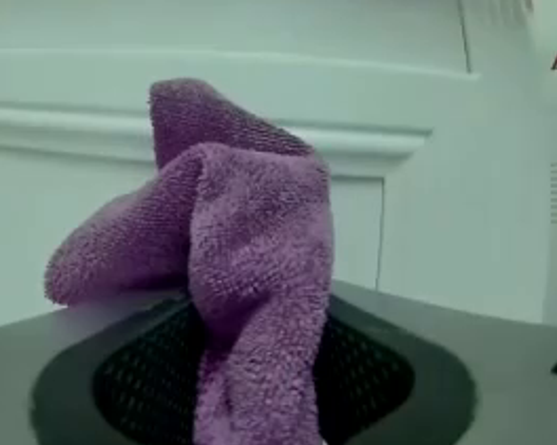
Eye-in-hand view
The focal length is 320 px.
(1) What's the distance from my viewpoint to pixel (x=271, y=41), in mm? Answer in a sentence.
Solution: It's about 125 mm away.
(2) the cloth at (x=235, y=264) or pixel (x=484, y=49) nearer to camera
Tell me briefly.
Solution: the cloth at (x=235, y=264)
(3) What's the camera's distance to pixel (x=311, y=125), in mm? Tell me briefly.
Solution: Estimated at 119 mm.
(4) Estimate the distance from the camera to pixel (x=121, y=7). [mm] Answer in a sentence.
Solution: I'd say 117 mm.
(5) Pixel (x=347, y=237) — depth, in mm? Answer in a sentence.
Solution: The camera is 132 mm from pixel (x=347, y=237).
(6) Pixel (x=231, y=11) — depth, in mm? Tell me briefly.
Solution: 122 mm, roughly.
